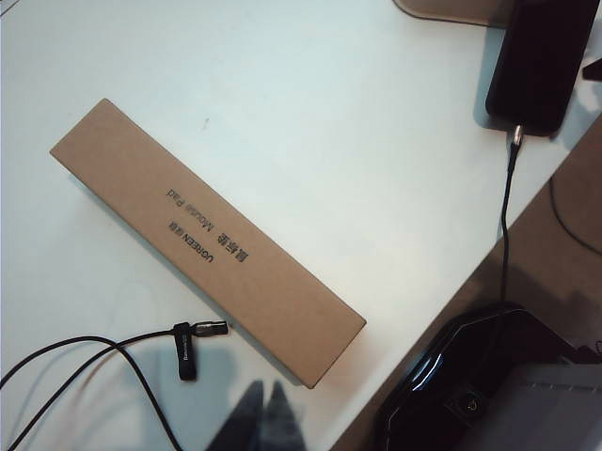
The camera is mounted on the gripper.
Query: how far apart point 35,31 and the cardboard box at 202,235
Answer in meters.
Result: Close to 0.327 m.
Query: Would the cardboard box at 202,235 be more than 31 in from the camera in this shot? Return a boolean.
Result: False
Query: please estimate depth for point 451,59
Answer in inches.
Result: Close to 17.6 in.
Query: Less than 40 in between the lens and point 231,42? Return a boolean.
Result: True
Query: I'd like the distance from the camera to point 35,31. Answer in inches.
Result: Depth: 18.2 in.
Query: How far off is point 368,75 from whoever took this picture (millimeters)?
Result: Point 368,75 sits about 445 mm away.
